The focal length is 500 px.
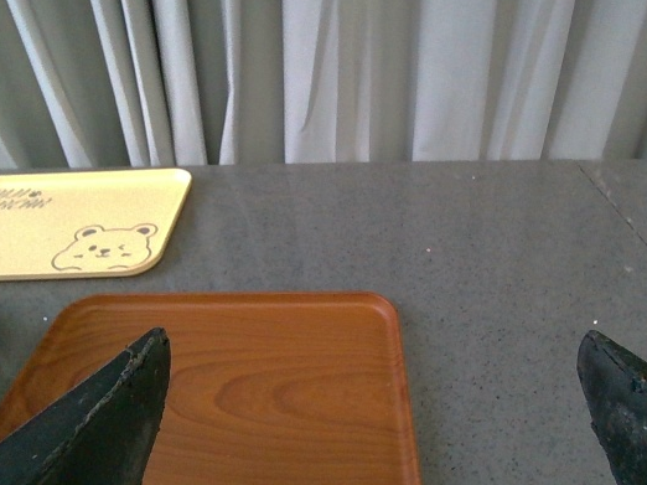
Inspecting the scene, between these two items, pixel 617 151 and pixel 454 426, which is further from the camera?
pixel 617 151

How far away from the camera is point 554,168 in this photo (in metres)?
0.680

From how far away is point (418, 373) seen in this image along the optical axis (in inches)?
15.64

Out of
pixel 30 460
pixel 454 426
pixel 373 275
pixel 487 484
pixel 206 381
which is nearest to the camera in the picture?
pixel 30 460

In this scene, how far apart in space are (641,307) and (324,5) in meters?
0.461

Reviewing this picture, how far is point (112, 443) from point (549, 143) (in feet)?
2.373

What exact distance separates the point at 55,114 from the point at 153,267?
0.319 meters

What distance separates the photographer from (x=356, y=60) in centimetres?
62.2

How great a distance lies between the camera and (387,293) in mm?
476

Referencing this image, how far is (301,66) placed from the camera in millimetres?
612

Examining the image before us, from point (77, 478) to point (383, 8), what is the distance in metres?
0.623

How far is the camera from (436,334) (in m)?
0.432

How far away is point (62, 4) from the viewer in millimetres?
620

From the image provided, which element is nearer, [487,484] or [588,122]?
[487,484]

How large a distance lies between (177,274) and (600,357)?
0.465 meters

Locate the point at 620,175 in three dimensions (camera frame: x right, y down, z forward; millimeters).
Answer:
(408, -92, 663)

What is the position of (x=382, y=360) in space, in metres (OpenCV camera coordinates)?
(0.049, 0.097, 0.408)

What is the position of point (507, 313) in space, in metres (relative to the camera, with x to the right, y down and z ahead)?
(0.169, 0.065, 0.450)

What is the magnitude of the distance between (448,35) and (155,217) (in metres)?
0.417

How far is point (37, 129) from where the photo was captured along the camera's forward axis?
28.64 inches

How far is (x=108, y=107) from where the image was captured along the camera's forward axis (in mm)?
699

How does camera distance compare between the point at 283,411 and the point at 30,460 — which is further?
the point at 283,411

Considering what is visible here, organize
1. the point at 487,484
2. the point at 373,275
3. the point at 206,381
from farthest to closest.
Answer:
the point at 373,275, the point at 206,381, the point at 487,484
